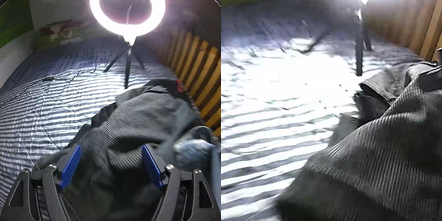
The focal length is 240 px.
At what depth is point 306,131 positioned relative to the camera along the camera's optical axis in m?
0.339

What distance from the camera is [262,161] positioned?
283mm

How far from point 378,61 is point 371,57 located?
0.078 ft

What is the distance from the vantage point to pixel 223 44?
0.577 meters

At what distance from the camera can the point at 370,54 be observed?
63.2 cm

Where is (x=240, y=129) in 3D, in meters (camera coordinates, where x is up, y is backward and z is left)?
(-0.024, -0.321, 0.126)

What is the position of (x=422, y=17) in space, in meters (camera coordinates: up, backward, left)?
(0.302, -0.680, -0.282)

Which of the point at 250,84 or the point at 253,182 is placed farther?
the point at 250,84

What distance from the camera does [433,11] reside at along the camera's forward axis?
64.4cm

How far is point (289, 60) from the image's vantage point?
51.6 centimetres

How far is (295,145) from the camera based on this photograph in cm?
31.4

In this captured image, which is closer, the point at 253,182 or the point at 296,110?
the point at 253,182

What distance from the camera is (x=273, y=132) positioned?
1.075 ft

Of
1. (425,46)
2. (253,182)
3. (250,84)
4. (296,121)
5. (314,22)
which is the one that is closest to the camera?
(253,182)

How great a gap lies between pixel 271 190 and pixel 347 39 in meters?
0.552

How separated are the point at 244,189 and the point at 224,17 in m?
0.812

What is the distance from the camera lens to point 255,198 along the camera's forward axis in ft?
0.780

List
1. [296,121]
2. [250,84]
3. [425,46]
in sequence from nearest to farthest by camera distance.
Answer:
[296,121]
[250,84]
[425,46]

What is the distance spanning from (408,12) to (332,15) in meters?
0.317

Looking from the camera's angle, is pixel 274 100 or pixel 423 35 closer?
pixel 274 100

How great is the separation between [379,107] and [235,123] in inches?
7.97

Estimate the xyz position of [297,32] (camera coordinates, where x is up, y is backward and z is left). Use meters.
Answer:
(0.238, -0.698, 0.095)

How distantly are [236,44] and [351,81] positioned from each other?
31.7 centimetres
